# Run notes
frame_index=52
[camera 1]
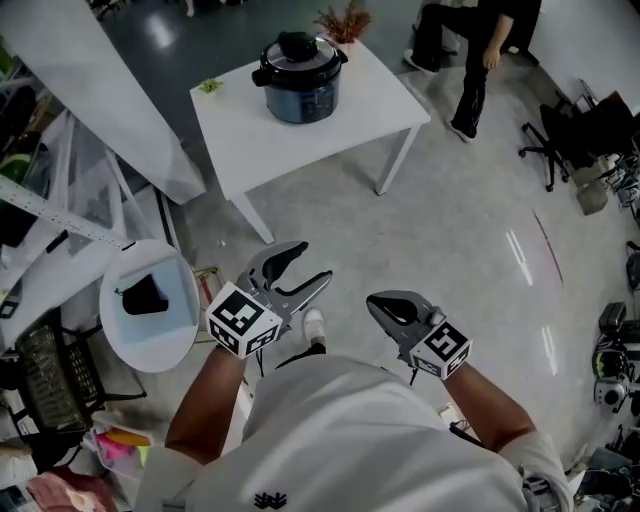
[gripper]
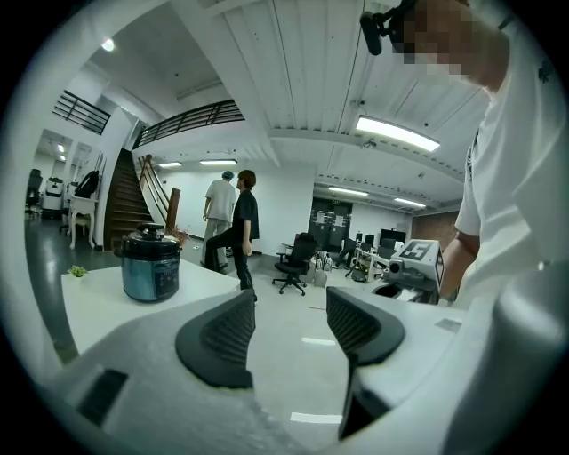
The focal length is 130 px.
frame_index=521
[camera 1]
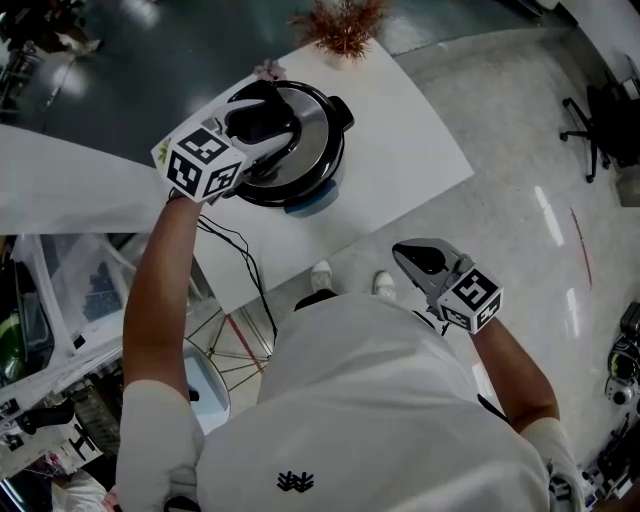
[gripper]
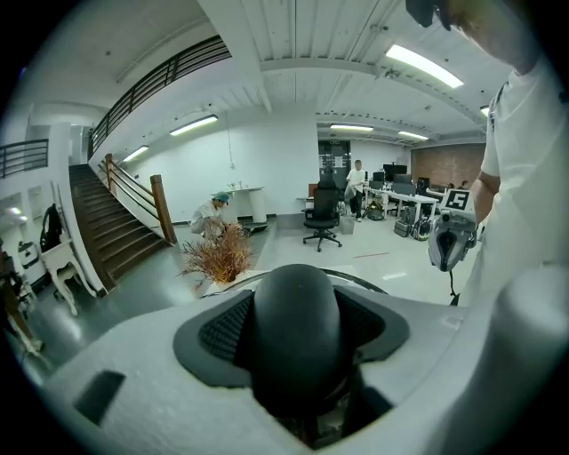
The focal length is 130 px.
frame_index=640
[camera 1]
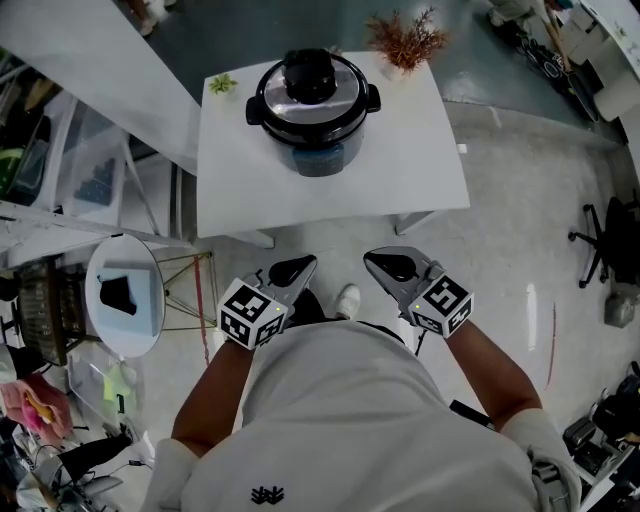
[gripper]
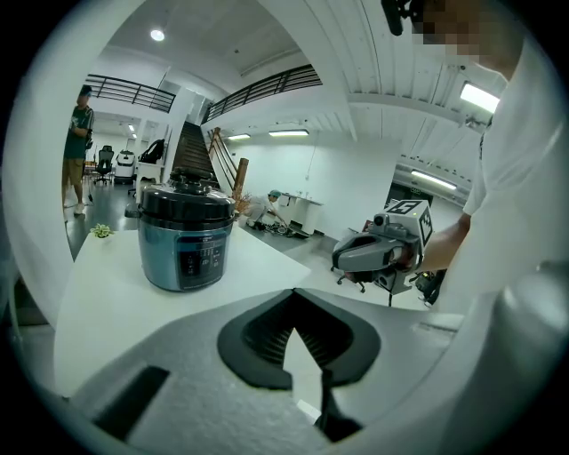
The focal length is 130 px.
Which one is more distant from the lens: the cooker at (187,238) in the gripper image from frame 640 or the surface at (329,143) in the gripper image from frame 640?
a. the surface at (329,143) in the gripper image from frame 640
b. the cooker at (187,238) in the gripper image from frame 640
a

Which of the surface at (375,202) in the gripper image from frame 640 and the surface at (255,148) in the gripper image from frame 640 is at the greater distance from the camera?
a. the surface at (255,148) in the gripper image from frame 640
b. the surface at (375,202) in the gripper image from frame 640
a

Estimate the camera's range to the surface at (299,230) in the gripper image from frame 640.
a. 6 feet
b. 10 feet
b

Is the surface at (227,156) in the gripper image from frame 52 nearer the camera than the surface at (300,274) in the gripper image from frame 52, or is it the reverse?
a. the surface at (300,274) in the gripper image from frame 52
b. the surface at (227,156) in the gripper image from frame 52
a

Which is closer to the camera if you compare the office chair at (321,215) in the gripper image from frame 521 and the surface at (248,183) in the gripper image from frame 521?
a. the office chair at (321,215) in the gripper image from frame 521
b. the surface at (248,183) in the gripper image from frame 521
a

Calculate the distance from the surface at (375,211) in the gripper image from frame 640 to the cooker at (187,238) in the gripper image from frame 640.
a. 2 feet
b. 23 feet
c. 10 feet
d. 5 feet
c

